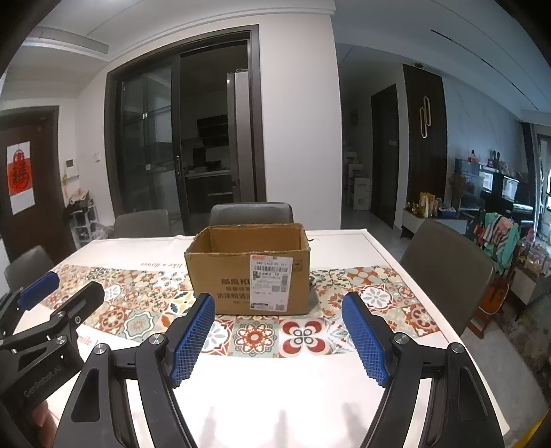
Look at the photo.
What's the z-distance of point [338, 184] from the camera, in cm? Point [338, 184] sits about 159.3 cm away.
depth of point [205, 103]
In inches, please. About 126.5 in.
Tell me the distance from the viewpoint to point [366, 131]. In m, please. Estimated at 3.358 m.
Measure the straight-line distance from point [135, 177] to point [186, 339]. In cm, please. 217.8 cm or so.
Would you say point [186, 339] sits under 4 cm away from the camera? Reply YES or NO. NO.
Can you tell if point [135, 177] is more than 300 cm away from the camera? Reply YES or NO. NO.
